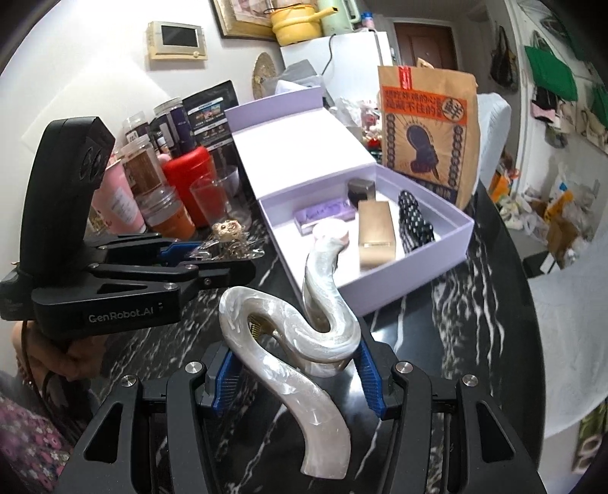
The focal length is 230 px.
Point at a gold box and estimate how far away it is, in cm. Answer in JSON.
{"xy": [376, 232], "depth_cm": 26.5}
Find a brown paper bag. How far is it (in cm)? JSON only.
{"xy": [429, 108], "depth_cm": 24.4}
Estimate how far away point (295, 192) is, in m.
0.369
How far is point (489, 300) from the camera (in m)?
0.201
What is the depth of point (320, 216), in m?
0.357
